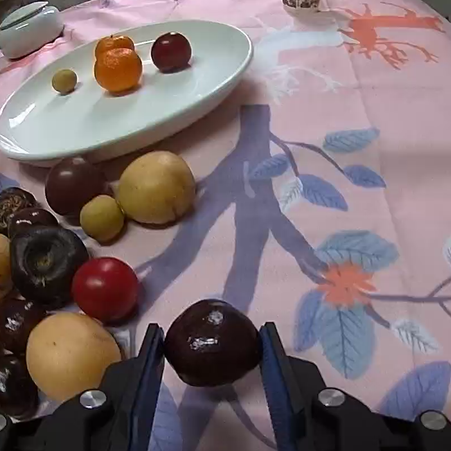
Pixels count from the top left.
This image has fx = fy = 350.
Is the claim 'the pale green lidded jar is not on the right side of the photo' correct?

yes

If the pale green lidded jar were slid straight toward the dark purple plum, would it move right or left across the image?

right

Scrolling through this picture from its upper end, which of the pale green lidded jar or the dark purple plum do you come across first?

the pale green lidded jar

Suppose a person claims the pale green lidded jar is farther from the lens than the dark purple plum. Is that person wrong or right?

right

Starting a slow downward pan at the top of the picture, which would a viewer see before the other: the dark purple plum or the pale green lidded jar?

the pale green lidded jar

